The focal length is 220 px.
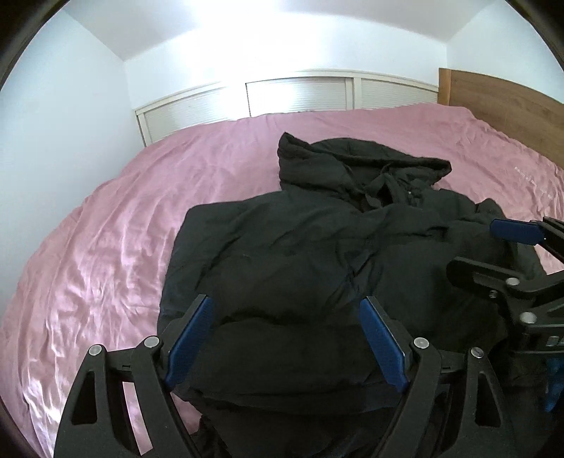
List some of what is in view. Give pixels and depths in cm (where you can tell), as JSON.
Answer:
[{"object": "large black padded hooded jacket", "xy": [317, 247]}, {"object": "pink sheet", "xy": [123, 229], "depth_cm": 34.0}, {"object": "wooden headboard", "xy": [504, 102]}]

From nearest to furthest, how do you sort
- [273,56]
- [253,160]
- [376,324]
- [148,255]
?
[376,324] < [148,255] < [253,160] < [273,56]

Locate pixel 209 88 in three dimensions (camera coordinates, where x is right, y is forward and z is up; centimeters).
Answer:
(-46.6, 103.6, 93.0)

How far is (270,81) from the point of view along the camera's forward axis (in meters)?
1.075

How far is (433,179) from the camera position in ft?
1.110

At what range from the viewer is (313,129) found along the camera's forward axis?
75.3cm

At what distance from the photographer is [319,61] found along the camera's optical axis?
0.980 meters

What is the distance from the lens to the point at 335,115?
2.968ft

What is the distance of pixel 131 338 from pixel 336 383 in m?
0.219

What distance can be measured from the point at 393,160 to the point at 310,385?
0.393m

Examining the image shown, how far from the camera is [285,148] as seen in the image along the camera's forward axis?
1.218ft

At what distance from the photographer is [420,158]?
36.2cm

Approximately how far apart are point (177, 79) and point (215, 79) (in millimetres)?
250

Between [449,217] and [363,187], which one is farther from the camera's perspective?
[363,187]

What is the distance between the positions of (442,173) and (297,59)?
3.782 ft

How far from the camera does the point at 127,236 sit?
324 mm

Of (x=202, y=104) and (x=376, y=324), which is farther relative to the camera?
(x=202, y=104)

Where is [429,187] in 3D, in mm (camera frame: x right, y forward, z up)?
(233, 289, 85)
